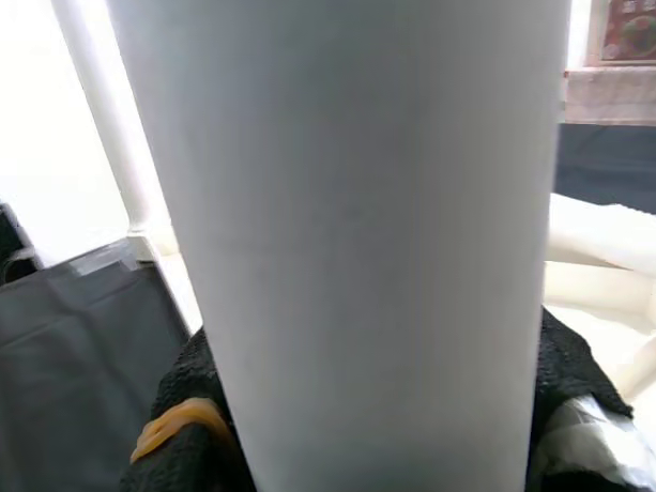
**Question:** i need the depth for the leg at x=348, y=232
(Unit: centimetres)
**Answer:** Approximately 4.6 centimetres.

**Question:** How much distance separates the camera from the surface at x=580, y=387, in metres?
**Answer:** 0.061 metres or so.

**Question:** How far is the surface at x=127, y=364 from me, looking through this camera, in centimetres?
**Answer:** Roughly 34.5 centimetres.

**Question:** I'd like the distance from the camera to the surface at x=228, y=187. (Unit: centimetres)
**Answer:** 4.7 centimetres.

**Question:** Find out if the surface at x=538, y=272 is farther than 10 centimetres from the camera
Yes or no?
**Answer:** no

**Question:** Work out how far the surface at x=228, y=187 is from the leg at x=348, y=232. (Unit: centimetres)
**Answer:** It's about 1.4 centimetres.

